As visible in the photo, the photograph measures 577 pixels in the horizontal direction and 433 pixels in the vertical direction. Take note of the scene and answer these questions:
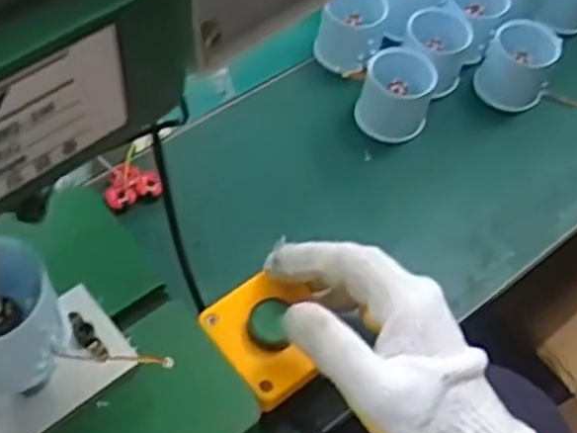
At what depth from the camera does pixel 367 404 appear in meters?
0.394

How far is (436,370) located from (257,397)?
0.099 m

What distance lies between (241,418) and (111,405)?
0.232 ft

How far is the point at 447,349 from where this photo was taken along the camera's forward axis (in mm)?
415

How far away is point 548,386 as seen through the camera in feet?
2.772

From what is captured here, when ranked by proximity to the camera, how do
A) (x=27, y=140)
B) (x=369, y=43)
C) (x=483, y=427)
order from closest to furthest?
1. (x=27, y=140)
2. (x=483, y=427)
3. (x=369, y=43)

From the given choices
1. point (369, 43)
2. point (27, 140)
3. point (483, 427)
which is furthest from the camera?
point (369, 43)

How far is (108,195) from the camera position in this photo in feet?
1.784

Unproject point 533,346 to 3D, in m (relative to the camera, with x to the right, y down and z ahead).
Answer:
(0.275, 0.146, 0.856)

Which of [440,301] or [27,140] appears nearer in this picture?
[27,140]

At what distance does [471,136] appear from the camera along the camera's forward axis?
0.625m

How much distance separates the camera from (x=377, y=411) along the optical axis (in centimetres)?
39.5

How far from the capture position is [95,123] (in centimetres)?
18.0

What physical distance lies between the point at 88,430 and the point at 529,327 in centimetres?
59.5

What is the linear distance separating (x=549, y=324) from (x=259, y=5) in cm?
73.8

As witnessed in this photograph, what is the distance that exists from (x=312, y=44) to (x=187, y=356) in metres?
0.331

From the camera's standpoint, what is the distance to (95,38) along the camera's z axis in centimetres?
16.1

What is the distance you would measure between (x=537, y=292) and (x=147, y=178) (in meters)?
0.499

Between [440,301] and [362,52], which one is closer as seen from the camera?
[440,301]

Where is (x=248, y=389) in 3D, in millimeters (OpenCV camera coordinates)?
(-22, 95, 414)

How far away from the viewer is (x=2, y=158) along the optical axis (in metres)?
0.166

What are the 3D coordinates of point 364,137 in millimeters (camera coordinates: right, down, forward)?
(60, -63, 604)

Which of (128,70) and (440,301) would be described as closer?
(128,70)
